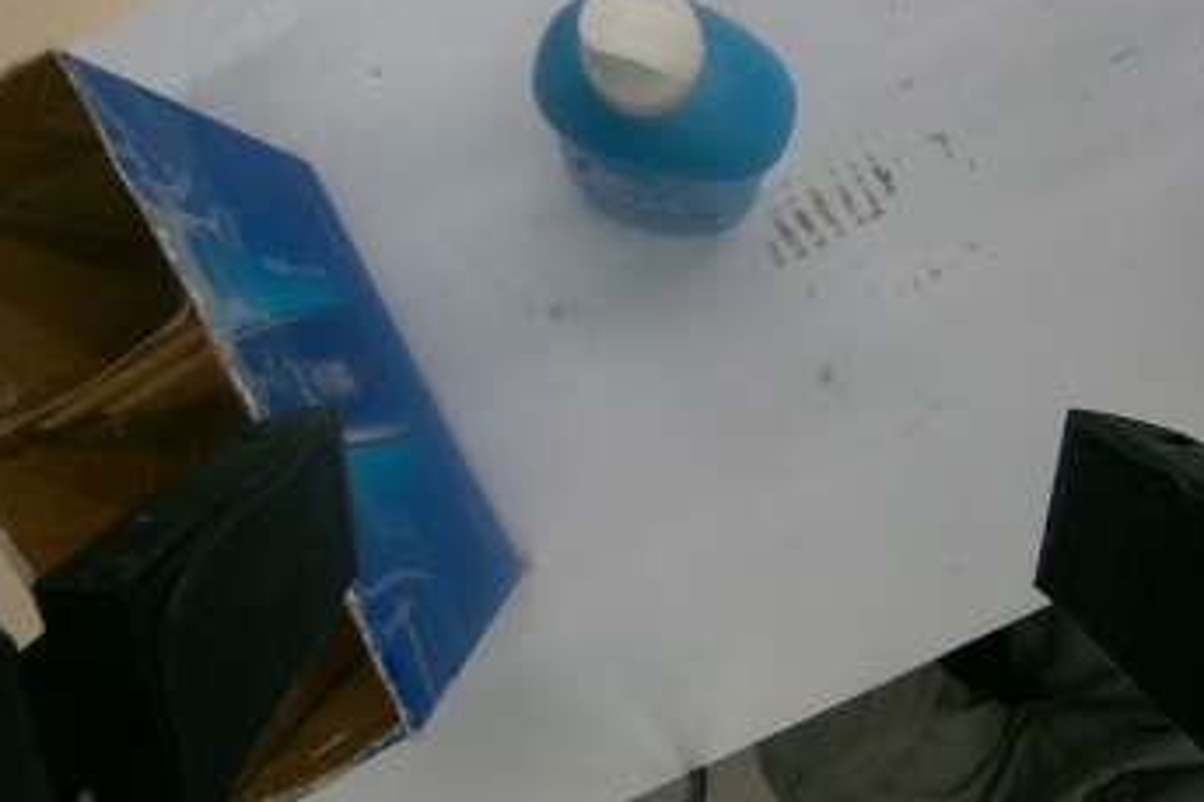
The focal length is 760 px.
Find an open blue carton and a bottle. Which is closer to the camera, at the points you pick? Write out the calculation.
Open blue carton: pixel (278, 362), depth ≈ 26.9 cm
Bottle: pixel (666, 110), depth ≈ 21.6 cm
Compare the depths: 21.6 < 26.9
Closer to the camera: bottle
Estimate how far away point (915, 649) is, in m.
0.406
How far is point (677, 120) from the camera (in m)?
0.222
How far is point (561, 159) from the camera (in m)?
0.394
